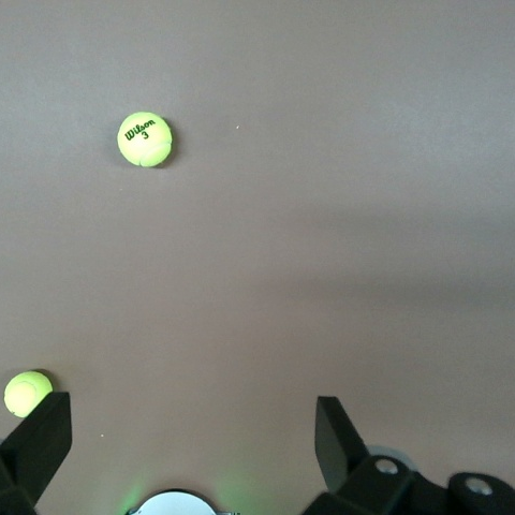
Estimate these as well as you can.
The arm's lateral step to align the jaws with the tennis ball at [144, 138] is 3.3 in to the left.
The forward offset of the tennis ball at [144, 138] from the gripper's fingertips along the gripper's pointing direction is 14.5 in.
